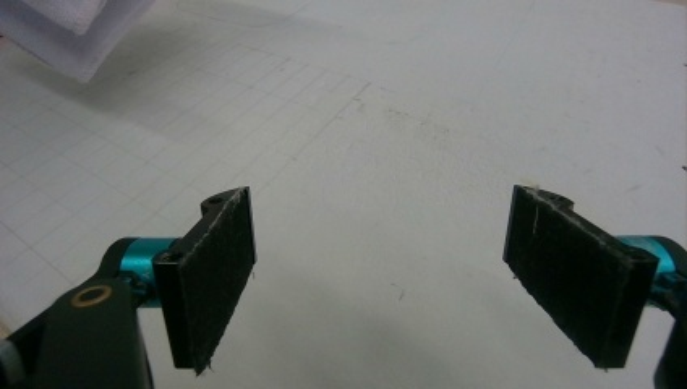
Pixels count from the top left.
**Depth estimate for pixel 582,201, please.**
7.1 inches

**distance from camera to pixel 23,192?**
8.0 inches

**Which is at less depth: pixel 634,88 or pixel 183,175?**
pixel 183,175

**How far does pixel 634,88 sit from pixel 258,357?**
11.6 inches

